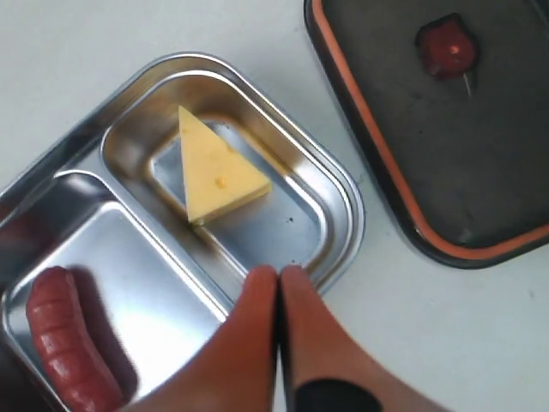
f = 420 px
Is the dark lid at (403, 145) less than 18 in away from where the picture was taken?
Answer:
Yes
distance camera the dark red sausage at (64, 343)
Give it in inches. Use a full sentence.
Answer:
Measured from the camera, the dark red sausage at (64, 343) is 9.1 in away.
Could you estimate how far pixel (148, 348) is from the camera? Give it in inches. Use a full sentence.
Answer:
The depth of pixel (148, 348) is 10.1 in.
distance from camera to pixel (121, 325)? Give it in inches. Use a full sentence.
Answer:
From the viewpoint of this photo, pixel (121, 325) is 10.2 in away.
